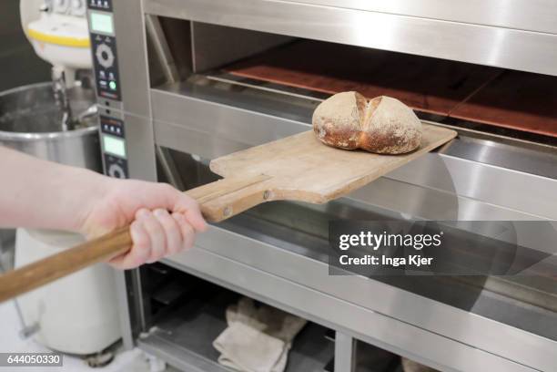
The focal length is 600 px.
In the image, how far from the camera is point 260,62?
1.21 meters

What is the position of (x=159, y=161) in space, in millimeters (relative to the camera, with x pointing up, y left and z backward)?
(48, 237, -1188)

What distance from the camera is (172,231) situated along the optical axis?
2.02ft

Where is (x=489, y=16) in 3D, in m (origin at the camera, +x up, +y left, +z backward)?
(0.21, -0.27, -0.75)

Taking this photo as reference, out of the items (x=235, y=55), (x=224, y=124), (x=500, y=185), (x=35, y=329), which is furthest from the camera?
(x=35, y=329)

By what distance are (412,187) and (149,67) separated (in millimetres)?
537

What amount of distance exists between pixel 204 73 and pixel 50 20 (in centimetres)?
50

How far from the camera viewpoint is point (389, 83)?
1.08 metres

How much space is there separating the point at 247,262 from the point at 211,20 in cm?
44

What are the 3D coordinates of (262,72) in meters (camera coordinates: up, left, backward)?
(0.22, 0.03, -1.15)

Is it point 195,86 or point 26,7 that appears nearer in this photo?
point 195,86

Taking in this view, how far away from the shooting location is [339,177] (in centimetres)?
75

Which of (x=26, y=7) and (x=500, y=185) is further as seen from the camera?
(x=26, y=7)

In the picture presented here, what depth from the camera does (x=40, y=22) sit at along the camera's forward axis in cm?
143

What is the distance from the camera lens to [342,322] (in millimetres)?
1035

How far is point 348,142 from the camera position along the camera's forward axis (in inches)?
32.5

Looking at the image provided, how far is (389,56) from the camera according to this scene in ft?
3.97

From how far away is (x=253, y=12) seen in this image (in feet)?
3.07

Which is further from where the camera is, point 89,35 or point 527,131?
point 89,35

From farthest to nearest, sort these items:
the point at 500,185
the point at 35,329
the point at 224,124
the point at 35,329 > the point at 224,124 > the point at 500,185

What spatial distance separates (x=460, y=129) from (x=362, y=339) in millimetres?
400

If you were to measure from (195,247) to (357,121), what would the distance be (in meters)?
0.51

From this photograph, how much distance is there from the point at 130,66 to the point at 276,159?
46cm
